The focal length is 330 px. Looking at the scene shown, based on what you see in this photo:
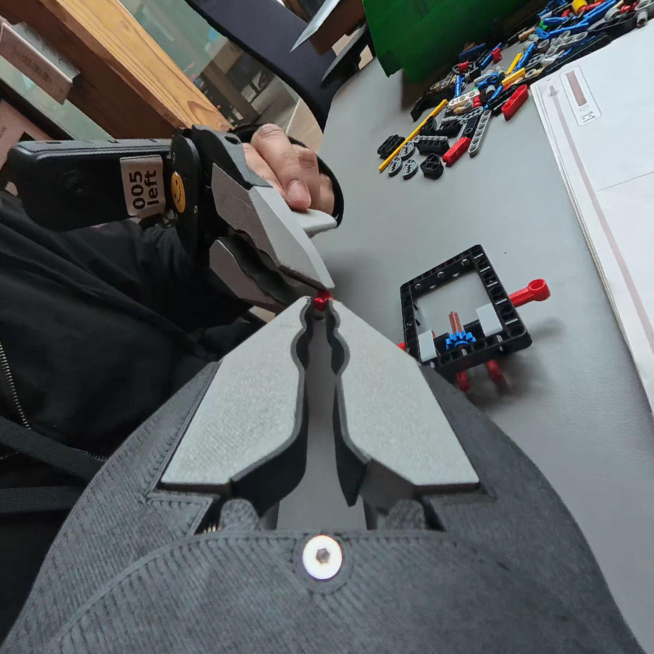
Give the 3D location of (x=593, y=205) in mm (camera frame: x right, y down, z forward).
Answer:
(139, -64, 175)

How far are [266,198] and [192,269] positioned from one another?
0.225 metres

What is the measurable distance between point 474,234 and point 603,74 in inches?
5.09

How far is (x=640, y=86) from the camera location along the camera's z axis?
0.196 meters

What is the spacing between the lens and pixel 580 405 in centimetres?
13.7

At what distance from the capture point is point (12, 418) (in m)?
0.225

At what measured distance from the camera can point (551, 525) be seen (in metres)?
0.058

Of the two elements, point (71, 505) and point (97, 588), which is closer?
point (97, 588)

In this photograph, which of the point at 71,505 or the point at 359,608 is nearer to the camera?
the point at 359,608

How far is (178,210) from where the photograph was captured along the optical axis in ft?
0.741

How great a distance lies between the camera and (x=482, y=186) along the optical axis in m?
0.239

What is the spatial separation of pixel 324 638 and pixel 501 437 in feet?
0.178

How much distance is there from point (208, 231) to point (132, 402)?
6.81 inches

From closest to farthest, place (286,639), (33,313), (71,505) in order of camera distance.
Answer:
(286,639) → (71,505) → (33,313)

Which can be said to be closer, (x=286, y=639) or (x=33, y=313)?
(x=286, y=639)

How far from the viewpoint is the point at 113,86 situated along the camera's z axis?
0.704 meters

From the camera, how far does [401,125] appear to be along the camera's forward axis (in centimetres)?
36.6

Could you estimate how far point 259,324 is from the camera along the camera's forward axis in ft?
1.188

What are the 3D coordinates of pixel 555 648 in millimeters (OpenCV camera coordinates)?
(29, 41, 41)

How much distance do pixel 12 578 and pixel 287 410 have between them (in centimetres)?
24.5

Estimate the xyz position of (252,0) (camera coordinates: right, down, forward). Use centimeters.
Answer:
(-24.1, -105.0, 106.4)

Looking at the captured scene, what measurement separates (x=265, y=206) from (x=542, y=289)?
0.440 feet

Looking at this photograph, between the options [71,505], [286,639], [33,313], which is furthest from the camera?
[33,313]
